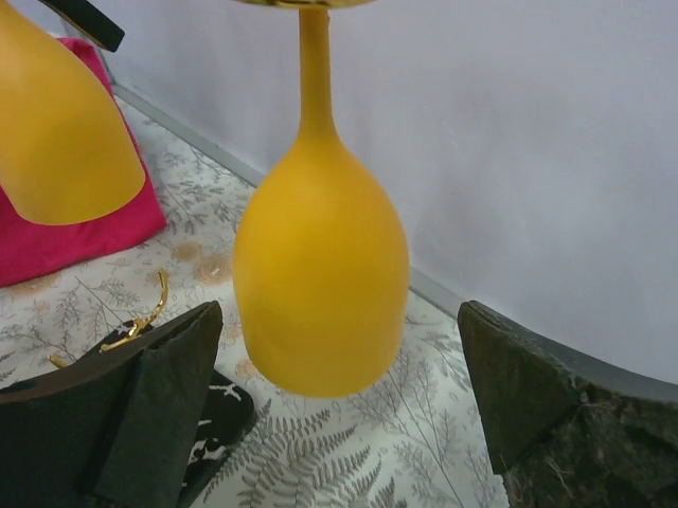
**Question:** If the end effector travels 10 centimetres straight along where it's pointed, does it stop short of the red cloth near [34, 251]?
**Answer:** yes

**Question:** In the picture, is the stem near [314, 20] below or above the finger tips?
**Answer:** above

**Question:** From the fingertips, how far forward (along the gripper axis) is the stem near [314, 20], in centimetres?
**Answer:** 3.9 centimetres

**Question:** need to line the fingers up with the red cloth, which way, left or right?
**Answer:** left

